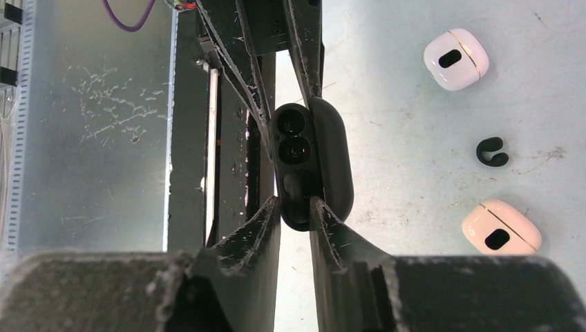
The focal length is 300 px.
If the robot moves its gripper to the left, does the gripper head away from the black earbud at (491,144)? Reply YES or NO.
YES
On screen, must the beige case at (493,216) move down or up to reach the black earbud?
Up
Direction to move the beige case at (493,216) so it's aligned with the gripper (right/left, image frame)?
Left
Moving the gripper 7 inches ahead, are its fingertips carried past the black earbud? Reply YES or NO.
YES
